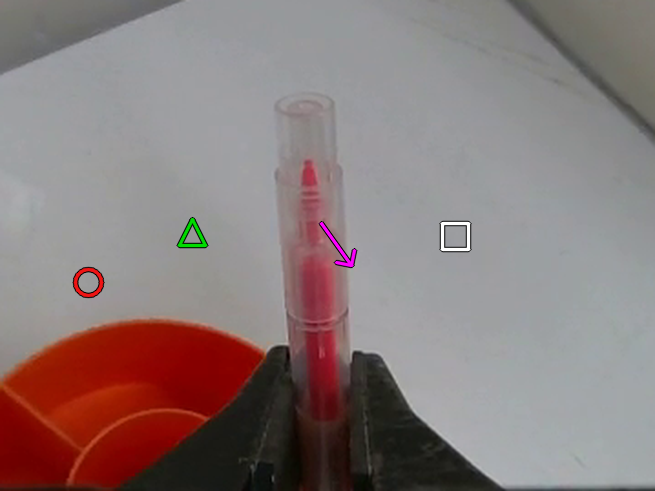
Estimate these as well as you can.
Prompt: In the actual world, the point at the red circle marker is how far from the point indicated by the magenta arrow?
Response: Straight line: 15.1 centimeters.

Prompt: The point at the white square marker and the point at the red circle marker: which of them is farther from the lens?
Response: The point at the white square marker is the more distant one.

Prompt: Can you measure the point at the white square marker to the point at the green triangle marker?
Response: They're about 17.1 centimeters apart.

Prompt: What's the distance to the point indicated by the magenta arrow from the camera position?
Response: The camera is 43.7 centimeters from the point indicated by the magenta arrow.

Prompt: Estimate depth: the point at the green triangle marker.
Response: About 41.7 centimeters from the camera.

